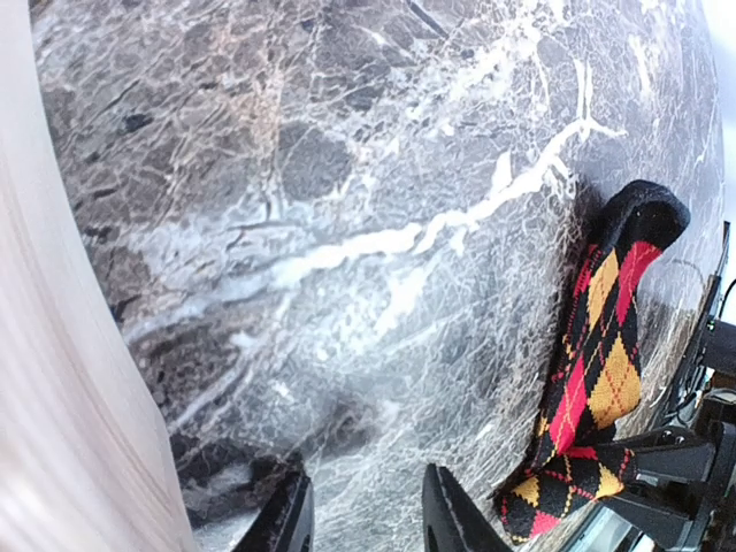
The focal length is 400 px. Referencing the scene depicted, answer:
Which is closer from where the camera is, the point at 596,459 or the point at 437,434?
the point at 437,434

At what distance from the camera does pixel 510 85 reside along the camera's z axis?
102 millimetres

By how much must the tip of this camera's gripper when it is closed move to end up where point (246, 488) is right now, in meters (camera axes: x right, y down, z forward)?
(-0.030, -0.001, -0.006)

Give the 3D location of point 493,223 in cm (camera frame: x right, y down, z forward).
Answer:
(4.0, -1.6, 11.0)

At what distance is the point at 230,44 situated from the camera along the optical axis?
0.063 m

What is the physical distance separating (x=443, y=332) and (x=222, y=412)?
6.2cm

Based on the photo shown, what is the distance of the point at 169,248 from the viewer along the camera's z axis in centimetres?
6.7

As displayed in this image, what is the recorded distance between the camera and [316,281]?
0.277 feet

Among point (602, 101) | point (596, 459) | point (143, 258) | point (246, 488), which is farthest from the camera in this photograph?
point (596, 459)

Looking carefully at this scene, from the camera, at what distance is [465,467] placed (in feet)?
0.438

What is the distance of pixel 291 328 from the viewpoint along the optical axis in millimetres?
84

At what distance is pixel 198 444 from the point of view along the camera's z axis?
7.8 centimetres

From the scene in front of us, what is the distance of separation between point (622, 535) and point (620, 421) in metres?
0.552

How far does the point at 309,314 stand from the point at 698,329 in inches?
20.19

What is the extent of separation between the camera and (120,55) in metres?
0.054

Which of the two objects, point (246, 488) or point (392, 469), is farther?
point (392, 469)

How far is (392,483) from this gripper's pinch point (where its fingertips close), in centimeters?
2.6

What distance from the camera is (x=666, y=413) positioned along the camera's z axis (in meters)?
0.366

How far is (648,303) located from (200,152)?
0.866 feet

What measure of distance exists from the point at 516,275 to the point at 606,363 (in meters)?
0.094

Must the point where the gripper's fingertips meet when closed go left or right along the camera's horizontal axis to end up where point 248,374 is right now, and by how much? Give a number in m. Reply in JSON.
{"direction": "left", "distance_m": 0.026}

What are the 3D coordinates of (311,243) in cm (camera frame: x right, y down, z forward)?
(-1.0, -0.7, 8.2)

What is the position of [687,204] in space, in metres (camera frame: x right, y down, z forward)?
(0.260, -0.058, 0.233)

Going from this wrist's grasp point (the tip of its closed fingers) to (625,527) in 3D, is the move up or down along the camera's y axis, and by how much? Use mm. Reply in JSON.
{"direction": "down", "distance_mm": 384}

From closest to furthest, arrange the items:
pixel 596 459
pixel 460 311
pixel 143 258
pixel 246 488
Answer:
pixel 143 258
pixel 246 488
pixel 460 311
pixel 596 459
